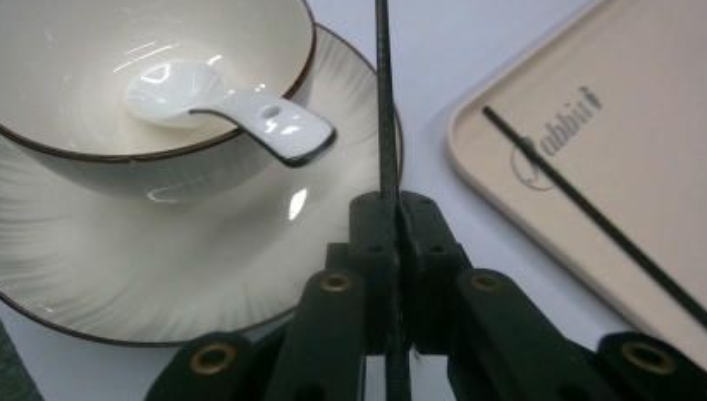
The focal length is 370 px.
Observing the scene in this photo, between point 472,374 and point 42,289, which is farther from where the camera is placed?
point 42,289

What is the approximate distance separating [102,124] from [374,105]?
12.4 centimetres

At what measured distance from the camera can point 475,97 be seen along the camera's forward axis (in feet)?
0.724

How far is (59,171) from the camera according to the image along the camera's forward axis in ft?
0.380

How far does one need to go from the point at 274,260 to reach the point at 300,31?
9.7 centimetres

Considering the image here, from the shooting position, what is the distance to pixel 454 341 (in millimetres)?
73

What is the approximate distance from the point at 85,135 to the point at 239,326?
0.333 ft

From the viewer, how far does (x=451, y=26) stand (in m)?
0.269

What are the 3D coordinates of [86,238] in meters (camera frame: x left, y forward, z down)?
(0.115, 0.160, 0.016)

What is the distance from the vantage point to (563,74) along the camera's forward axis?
10.03 inches

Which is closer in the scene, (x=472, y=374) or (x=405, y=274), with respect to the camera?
(x=472, y=374)

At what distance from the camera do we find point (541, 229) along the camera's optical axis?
187 millimetres

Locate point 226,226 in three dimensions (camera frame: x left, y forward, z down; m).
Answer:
(0.058, 0.171, 0.012)

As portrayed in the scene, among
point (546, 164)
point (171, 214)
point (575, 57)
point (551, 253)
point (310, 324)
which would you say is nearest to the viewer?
point (310, 324)

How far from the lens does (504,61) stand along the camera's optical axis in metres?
0.259

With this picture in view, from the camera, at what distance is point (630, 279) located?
18.7 cm

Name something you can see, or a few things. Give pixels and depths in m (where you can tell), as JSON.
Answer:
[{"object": "glossy ribbed plate", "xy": [203, 259], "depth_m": 0.163}, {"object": "thin black chopstick", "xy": [382, 88]}]

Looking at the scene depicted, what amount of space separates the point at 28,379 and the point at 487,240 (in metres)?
0.203
